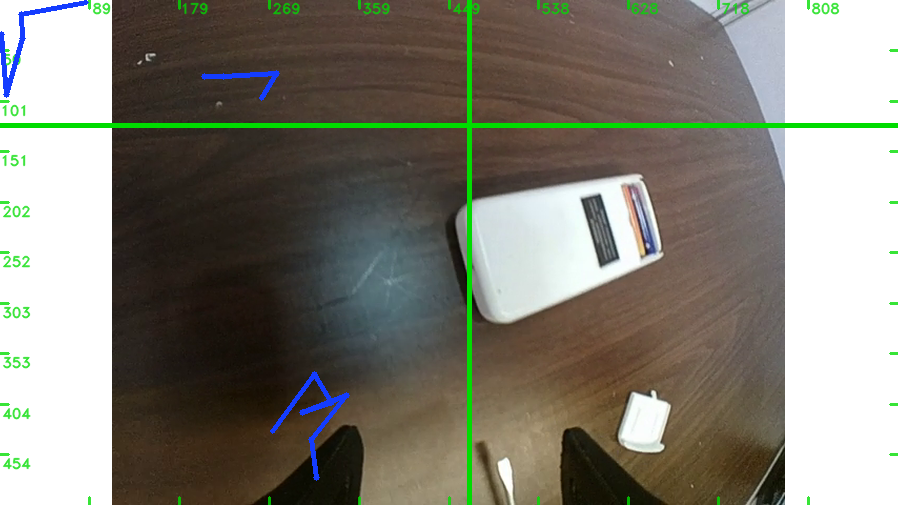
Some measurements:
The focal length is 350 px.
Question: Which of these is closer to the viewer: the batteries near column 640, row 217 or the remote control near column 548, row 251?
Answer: remote control

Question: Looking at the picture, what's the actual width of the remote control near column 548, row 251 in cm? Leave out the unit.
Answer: 5.3

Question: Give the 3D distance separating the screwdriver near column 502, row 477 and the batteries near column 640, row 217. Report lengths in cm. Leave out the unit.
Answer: 16.6

